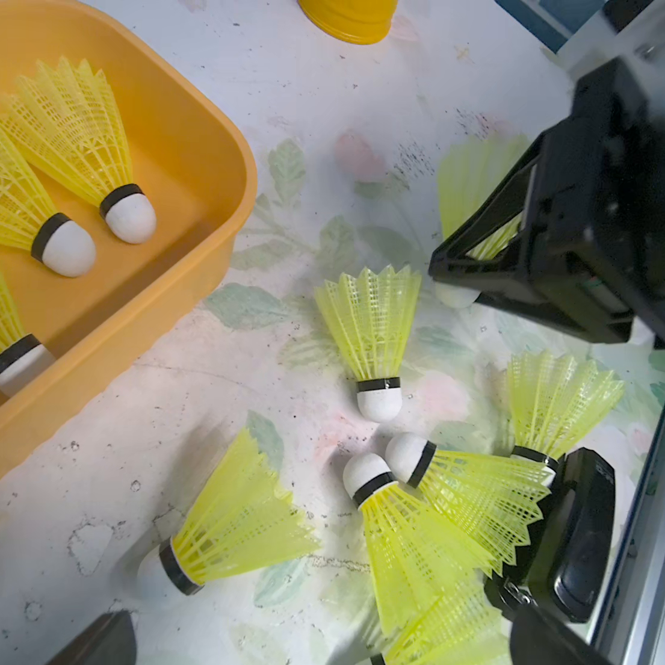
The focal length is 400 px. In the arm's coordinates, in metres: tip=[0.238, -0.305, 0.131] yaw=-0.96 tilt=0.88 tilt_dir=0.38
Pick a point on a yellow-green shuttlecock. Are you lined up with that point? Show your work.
Yellow-green shuttlecock: pixel (244, 530)
Spot straight below the gripper: (258, 585)
Error right in the picture ≈ -0.011 m
Error up in the picture ≈ 0.022 m
Picture right, in the arm's axes = (cos(yaw), sin(yaw)) = (cos(-0.96), sin(-0.96)) = (0.574, -0.819)
Picture up, in the arm's axes = (-sin(yaw), cos(yaw)) = (0.819, 0.574)
Move = error right × picture right + error up × picture up = -0.011 × (0.574, -0.819) + 0.022 × (0.819, 0.574) = (0.012, 0.022) m
Target = tip + move = (0.238, -0.305) + (0.012, 0.022) = (0.250, -0.283) m
Distance to move = √(0.012² + 0.022²) = 0.025 m
Lined up (within 0.02 m)? 0.025 ≥ 0.02, so no
